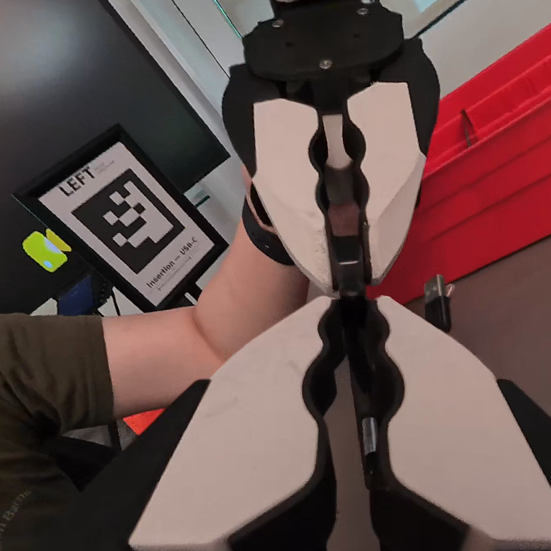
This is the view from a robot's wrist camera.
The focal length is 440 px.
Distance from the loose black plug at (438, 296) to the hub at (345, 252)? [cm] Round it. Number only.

6

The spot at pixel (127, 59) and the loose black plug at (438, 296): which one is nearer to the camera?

loose black plug at (438, 296)

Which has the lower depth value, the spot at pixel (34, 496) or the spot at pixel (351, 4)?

spot at pixel (351, 4)

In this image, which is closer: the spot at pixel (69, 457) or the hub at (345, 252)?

hub at (345, 252)

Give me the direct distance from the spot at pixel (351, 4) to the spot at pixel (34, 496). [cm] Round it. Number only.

46

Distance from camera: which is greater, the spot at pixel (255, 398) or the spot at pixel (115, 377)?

spot at pixel (115, 377)

